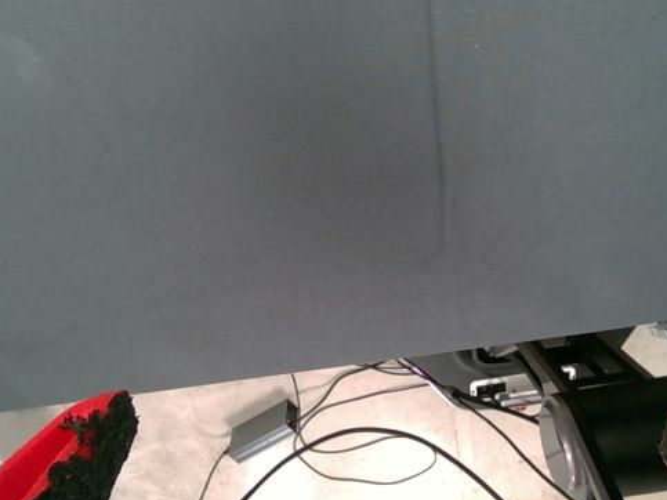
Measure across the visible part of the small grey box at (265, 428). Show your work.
Physical span ≈ 22.1 cm
Endpoints: (229, 449), (297, 412)
Span in the image = √((297 − 229)² + (449 − 412)²) = 77 px
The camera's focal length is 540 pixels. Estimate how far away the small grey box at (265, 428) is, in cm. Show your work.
Distance = focal length × physical span ÷ span in the image = 540 × 22.1 ÷ 77 = 155.0 cm
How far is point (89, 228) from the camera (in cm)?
26.9
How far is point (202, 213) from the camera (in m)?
0.268
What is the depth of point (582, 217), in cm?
27.9
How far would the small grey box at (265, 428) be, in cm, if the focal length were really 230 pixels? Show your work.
Distance = focal length × physical span ÷ span in the image = 230 × 22.1 ÷ 77 = 66.0 cm
